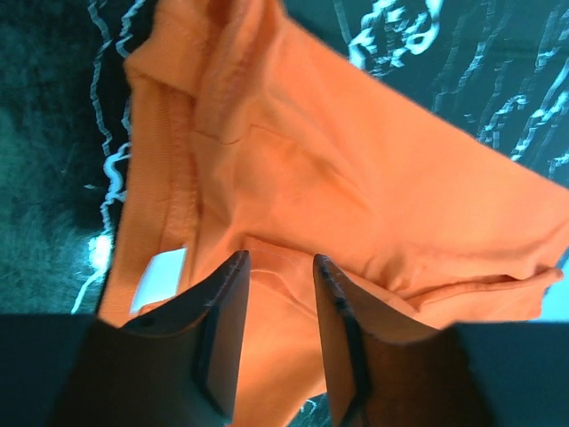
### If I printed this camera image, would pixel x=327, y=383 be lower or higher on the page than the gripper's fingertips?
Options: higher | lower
lower

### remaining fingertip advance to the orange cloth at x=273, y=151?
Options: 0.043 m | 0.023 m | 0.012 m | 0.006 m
0.043 m

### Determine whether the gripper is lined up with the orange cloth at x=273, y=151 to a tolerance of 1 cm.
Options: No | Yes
No

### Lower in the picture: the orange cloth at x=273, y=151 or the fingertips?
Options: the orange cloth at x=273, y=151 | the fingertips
the fingertips

